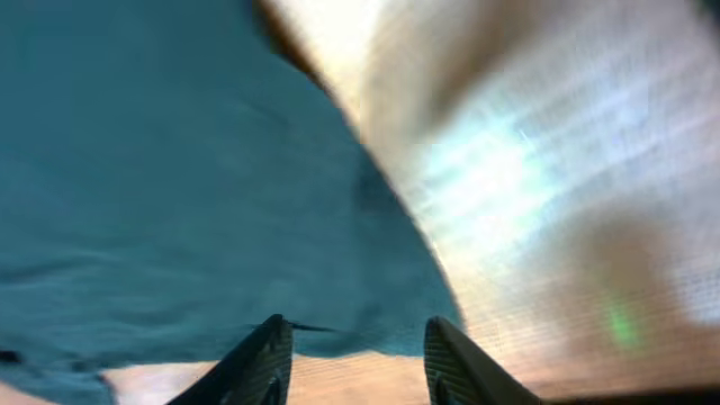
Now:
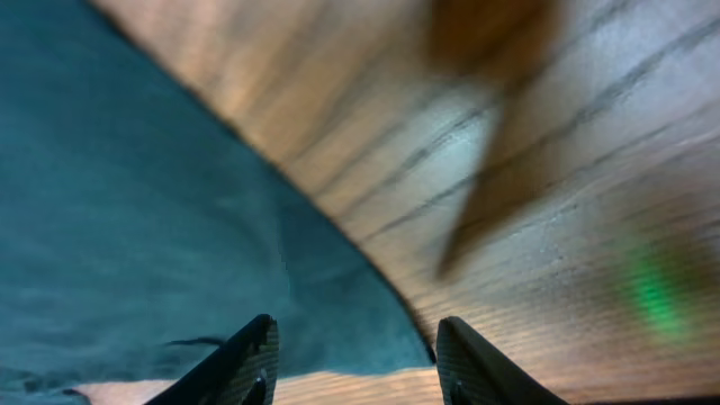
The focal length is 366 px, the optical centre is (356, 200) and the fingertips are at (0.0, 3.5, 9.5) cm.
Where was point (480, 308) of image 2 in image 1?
[502, 306]
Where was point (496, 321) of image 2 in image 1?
[510, 317]
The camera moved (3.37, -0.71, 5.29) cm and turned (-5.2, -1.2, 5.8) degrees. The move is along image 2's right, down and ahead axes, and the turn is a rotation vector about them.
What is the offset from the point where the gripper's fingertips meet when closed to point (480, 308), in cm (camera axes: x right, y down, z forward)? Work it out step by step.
Match in image 1: (502, 306)
Lens distortion: small
With the camera's turn undone = (502, 306) rotated by (5.2, 1.2, -5.8) degrees = (516, 256)
Parallax in y = 256 - 308 = -52 px
Pixels from centre = 256 - 200 = 56 px
Depth = (focal length * move down - pixels from centre * move ahead) / parallax = (366 * (-0.71) - 56 * 5.29) / (-52) = (-259.86 - 296.24) / (-52) = -556.1 / (-52) = 10.7 cm
Right of the camera = (x - centre x) * depth / focal length = (480 - 356) * 10.7 / 366 = 3.6 cm
Down from the camera = (y - centre y) * depth / focal length = (308 - 200) * 10.7 / 366 = 3.2 cm
Offset = (right, down, depth) - fingertips = (3.6, 3.2, 10.7) - (0.0, 3.5, 9.5) = (3.6, -0.3, 1.2) cm
Between the fingers? maybe
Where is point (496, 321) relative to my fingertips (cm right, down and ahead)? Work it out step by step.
Match in image 1: (510, 317)
Lens distortion: small
With the camera's turn undone = (510, 317) rotated by (5.2, 1.2, -5.8) degrees = (525, 266)
Parallax in y = 266 - 321 = -55 px
Pixels from centre = 266 - 200 = 66 px
Depth = (focal length * move down - pixels from centre * move ahead) / parallax = (366 * (-0.71) - 66 * 5.29) / (-55) = (-259.86 - 349.14) / (-55) = -609 / (-55) = 11.1 cm
Right of the camera = (x - centre x) * depth / focal length = (496 - 356) * 11.1 / 366 = 4.2 cm
Down from the camera = (y - centre y) * depth / focal length = (321 - 200) * 11.1 / 366 = 3.7 cm
Offset = (right, down, depth) - fingertips = (4.2, 3.7, 11.1) - (0.0, 3.5, 9.5) = (4.2, 0.2, 1.6) cm
Between the fingers? maybe
